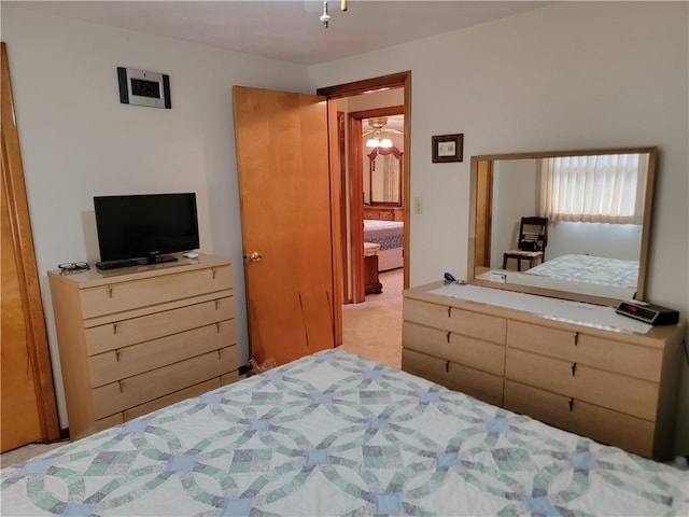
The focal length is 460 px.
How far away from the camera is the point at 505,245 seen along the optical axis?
274cm

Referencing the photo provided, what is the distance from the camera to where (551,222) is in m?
2.55

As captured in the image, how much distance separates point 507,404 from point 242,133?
7.80 ft

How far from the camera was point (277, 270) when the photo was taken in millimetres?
3484

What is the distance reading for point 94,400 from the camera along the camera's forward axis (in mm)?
2307

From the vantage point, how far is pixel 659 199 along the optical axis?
2150 millimetres

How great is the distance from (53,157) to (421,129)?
7.23 ft

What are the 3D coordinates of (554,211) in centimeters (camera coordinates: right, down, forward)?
(117, -26, 254)

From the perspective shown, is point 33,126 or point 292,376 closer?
point 292,376

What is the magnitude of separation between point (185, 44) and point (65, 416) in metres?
2.40

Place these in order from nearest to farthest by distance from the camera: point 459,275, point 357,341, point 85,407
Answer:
point 85,407, point 459,275, point 357,341

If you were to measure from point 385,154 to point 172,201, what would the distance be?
6687 millimetres

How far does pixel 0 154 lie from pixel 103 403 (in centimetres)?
137

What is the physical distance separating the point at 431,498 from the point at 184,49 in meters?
2.93

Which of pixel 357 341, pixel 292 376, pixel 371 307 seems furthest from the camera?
pixel 371 307

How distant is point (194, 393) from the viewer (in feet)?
8.91

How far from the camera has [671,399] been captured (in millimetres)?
2057

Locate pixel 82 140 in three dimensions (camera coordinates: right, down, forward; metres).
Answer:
(-1.49, -0.67, 2.58)

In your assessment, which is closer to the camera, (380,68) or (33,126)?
(33,126)

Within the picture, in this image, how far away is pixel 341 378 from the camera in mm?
1871

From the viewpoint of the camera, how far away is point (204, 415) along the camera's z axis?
5.29 ft

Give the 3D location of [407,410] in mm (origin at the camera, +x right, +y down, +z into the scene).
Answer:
(223, 539, 1612)
